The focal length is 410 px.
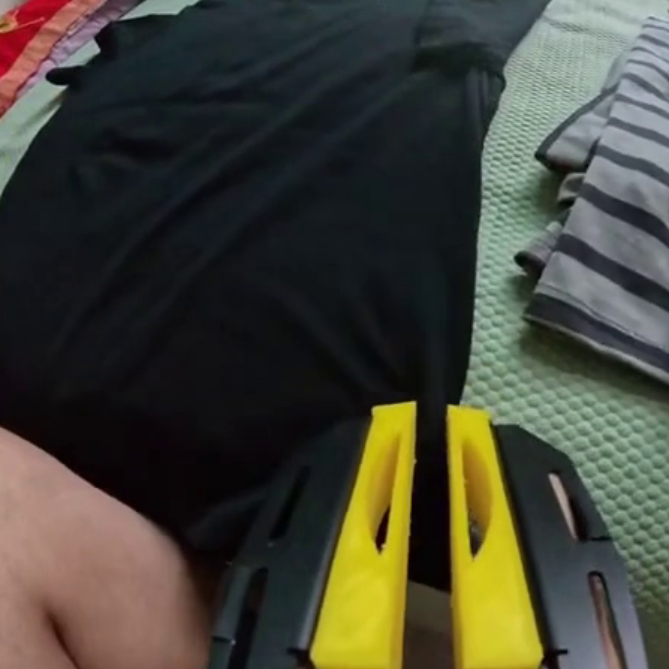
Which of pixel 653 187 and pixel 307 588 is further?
pixel 653 187

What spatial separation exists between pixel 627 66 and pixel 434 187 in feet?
0.581

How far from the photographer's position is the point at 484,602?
0.057 meters

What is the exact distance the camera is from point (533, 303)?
0.530 feet

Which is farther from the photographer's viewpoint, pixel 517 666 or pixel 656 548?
pixel 656 548

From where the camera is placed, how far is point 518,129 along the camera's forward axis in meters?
0.243

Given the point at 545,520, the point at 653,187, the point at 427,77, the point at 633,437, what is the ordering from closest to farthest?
the point at 545,520 < the point at 633,437 < the point at 653,187 < the point at 427,77

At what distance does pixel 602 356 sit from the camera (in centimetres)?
15.5

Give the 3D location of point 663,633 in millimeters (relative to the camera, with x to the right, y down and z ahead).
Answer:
(130, 120, 102)

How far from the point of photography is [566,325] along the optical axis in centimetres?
15.4

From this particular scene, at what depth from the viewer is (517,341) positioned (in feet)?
0.565

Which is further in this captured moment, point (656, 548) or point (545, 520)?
point (656, 548)

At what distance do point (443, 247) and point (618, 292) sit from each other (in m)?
0.085

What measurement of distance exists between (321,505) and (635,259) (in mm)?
173

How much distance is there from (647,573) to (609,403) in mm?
74

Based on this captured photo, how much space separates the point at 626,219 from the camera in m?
0.162

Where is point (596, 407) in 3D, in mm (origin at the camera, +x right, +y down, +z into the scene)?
(107, 27, 146)

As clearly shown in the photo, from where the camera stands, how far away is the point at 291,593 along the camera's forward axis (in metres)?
0.064

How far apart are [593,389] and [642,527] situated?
6.2 centimetres

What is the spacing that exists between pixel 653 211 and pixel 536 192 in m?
0.070

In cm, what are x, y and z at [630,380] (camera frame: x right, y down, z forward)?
(12.5, 1.5, 14.6)

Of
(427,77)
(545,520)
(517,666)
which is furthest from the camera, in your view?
(427,77)

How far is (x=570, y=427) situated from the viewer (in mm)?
146
